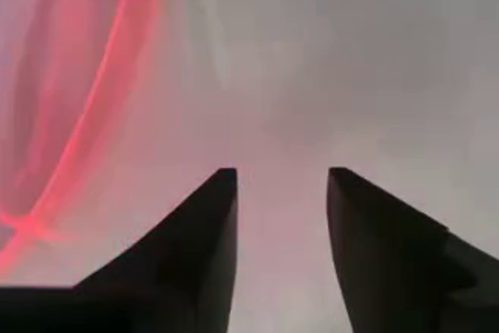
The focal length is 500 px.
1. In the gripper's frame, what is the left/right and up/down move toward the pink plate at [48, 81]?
left 120 millimeters and down 32 millimeters
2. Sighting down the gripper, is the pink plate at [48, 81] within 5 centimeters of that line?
no
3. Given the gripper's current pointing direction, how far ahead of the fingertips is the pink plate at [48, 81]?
approximately 179 millimeters
